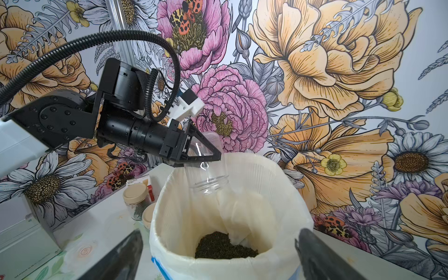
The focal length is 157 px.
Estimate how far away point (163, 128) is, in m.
0.275
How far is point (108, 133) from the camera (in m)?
0.250
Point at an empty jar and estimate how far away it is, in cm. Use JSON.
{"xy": [211, 176], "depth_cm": 30.4}
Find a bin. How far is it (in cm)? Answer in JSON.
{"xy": [281, 177], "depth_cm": 31.9}
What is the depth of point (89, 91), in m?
0.625
